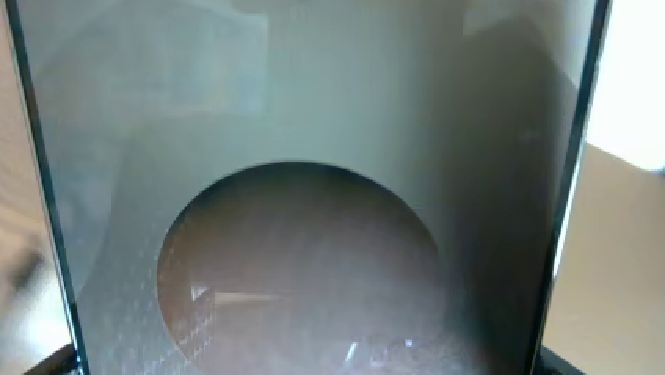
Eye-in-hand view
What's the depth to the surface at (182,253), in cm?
About 8 centimeters from the camera.
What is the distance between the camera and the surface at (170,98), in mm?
73 millimeters from the camera.
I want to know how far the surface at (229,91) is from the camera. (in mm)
The depth is 73 millimeters.
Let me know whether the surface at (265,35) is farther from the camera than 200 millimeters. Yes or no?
no
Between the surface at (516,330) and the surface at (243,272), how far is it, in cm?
About 5 centimeters.
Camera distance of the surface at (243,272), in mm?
I'd say 82 millimeters.
